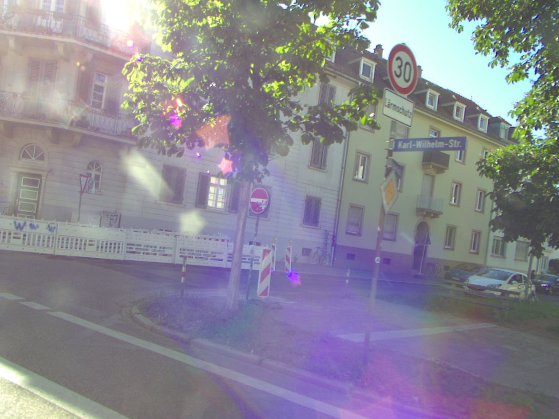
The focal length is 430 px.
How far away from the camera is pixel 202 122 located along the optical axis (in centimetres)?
710

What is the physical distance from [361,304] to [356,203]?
1673cm

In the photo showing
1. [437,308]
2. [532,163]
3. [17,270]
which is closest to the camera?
[17,270]

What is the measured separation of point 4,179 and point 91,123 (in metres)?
4.27

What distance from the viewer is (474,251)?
36.5 meters

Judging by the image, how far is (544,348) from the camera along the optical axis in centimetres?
885

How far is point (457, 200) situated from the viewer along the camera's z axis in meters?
34.6

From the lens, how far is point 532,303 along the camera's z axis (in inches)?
669

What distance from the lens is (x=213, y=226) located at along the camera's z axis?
2131 cm

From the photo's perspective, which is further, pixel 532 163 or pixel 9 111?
pixel 9 111

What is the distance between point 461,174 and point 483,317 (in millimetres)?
25112

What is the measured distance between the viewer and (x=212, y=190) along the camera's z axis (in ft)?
71.5

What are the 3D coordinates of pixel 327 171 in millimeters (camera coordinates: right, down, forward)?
(2799, -2168, 26151)

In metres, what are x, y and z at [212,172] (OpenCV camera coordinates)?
(-3.40, -1.78, 21.16)

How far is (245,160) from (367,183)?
22318 millimetres

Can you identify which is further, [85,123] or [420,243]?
[420,243]

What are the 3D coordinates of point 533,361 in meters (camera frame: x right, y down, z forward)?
(4.31, 2.51, 7.62)

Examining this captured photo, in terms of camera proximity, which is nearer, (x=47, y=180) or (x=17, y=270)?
(x=17, y=270)

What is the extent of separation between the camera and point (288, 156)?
704cm

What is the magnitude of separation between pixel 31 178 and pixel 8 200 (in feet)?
4.12

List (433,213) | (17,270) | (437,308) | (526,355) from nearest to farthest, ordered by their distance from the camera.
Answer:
(526,355)
(17,270)
(437,308)
(433,213)

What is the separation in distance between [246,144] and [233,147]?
93 cm

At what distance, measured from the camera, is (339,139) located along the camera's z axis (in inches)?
254
